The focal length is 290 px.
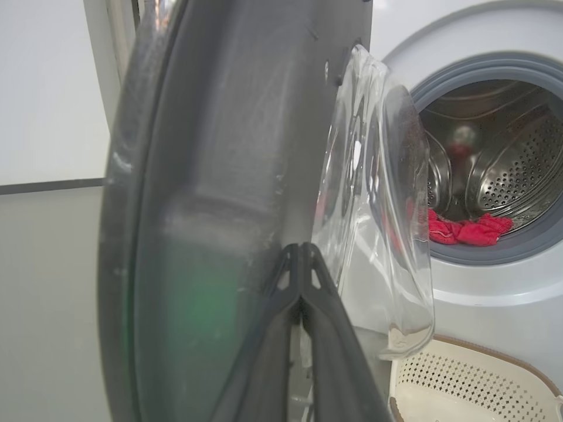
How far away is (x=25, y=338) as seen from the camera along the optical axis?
684mm

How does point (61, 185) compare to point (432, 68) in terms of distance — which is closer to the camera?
point (432, 68)

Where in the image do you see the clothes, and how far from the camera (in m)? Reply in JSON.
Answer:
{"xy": [466, 231], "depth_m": 0.508}

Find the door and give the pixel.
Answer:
(217,146)

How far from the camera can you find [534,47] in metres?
0.345

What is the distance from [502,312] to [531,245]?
13.5cm

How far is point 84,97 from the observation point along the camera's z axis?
140.5 centimetres

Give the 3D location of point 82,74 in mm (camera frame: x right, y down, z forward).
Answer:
(-906, -624, 1360)

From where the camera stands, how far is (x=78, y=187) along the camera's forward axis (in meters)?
1.566

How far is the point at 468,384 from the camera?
1.769 ft

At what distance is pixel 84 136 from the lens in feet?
4.848

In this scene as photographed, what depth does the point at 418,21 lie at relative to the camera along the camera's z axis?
38.2 centimetres

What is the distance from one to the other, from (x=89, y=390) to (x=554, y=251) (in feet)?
2.963

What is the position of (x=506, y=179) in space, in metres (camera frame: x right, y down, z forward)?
(0.571, -0.081, 0.682)

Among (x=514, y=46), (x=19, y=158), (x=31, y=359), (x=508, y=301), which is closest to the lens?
(x=514, y=46)

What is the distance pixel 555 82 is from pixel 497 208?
1.477ft

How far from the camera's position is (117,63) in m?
1.593

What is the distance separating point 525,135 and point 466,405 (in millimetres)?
624

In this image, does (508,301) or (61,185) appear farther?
(61,185)

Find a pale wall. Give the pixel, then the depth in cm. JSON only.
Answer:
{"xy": [6, 88], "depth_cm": 132.0}
